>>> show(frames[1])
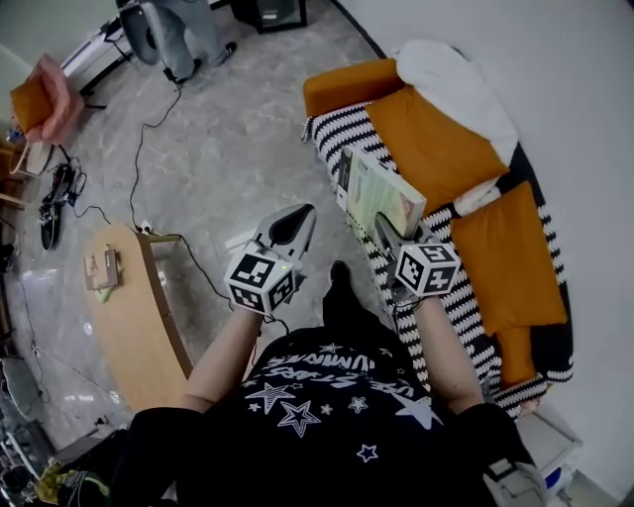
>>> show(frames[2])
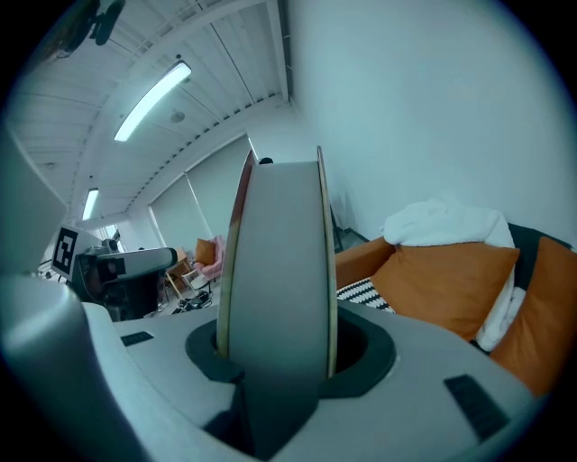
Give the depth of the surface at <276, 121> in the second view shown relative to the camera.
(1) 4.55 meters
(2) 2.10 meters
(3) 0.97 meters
2
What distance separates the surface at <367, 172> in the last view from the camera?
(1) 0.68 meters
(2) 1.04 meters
2
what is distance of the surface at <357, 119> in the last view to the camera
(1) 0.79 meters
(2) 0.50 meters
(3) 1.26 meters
1
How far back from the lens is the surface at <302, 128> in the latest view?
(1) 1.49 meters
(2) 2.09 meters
2
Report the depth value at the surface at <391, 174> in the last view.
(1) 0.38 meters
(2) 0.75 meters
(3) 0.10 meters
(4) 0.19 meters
2
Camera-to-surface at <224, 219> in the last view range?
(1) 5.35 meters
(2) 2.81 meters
2
